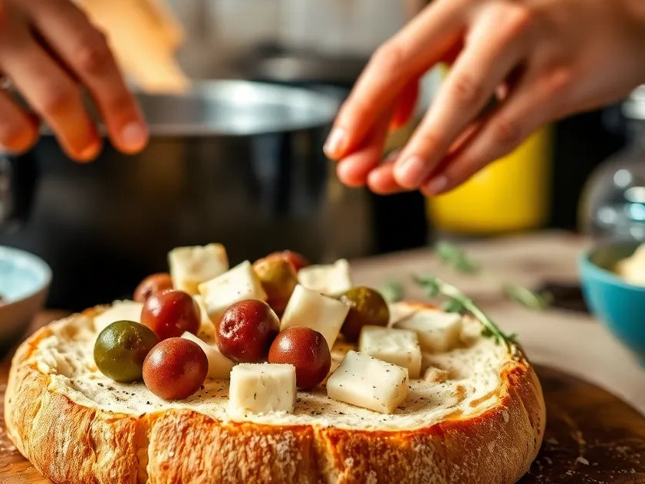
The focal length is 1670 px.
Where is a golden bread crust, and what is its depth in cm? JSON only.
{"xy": [275, 459], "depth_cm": 58.9}
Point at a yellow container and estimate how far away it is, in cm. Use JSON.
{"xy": [501, 194], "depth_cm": 125.8}
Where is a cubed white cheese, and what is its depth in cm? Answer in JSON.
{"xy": [369, 383], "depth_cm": 62.2}
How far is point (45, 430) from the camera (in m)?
0.615
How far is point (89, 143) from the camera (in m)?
0.746
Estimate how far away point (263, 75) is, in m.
1.185
